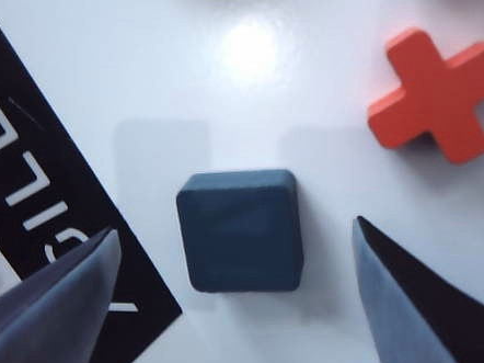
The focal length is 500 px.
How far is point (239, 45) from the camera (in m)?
0.134
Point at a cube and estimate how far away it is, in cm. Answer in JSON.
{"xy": [239, 217], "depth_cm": 13.4}
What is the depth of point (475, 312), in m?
0.074
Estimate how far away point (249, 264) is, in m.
0.138
